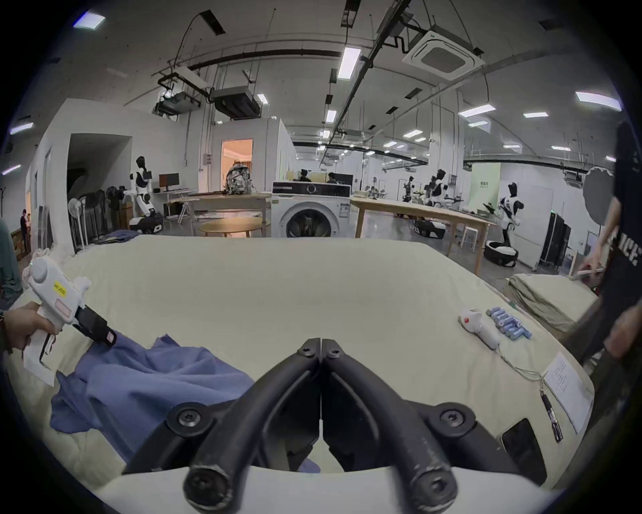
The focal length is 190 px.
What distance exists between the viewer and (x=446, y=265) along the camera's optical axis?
27.81 inches

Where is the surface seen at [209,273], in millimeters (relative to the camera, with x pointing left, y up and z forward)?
(343, -49, 519)

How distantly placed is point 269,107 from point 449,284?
342.92 inches

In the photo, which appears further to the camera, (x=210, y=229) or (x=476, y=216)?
(x=476, y=216)

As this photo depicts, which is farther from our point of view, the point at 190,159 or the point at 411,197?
the point at 411,197

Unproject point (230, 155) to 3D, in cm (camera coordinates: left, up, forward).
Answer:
(316.2, 355.6, 553.7)

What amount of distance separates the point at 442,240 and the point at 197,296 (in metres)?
4.476

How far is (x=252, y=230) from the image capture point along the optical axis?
1.561m

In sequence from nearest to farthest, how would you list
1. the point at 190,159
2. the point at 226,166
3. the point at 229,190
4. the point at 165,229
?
the point at 229,190
the point at 165,229
the point at 190,159
the point at 226,166

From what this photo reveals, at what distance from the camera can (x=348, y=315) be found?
1.310 ft

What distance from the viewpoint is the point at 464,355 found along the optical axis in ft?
0.881

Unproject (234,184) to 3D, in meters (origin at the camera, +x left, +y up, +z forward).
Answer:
(0.734, 0.617, 1.429)

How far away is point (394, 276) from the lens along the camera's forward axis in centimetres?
59.2

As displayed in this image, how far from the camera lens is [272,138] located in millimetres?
5192

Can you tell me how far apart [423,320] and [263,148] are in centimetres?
642.4

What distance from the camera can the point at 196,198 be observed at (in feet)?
4.272

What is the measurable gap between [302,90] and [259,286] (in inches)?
325.59

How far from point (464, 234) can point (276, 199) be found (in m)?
3.708

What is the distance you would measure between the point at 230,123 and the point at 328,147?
12.716ft

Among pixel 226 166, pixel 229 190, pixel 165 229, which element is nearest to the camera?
pixel 229 190

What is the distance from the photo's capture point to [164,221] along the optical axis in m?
3.913

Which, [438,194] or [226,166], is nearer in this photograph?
[438,194]

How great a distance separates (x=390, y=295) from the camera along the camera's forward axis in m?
0.483
